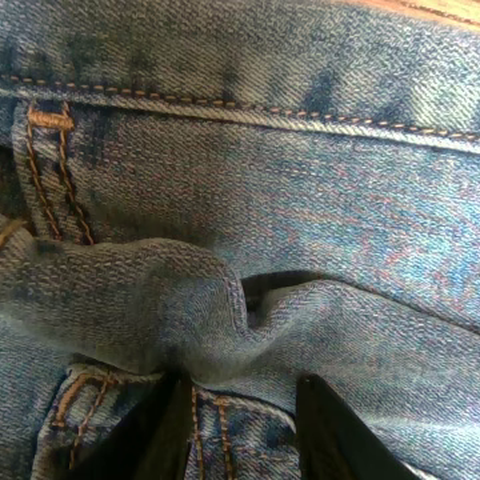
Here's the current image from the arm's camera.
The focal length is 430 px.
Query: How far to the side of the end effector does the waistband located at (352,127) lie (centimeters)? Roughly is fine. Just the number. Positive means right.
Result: +2
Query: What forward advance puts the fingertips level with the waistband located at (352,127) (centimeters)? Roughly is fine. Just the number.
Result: 1
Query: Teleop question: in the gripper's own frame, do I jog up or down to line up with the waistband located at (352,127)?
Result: up
